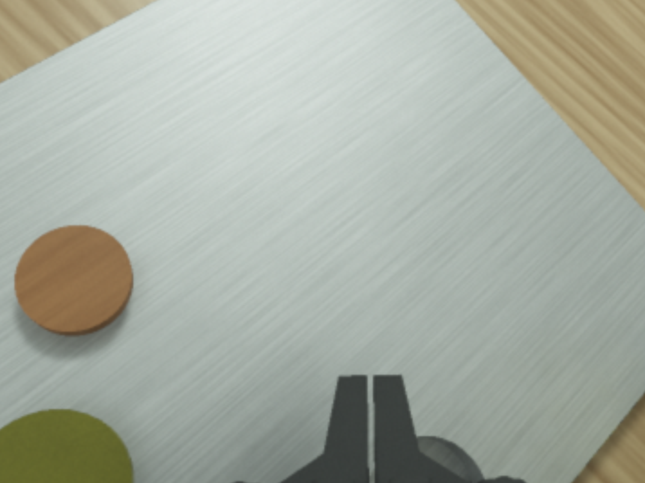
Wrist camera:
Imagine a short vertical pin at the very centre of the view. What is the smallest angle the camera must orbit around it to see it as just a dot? about 19°
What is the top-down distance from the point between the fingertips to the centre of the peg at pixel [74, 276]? about 2.6 inches
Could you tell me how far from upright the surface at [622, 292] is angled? about 90°
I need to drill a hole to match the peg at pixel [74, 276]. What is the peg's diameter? about 0.9 inches
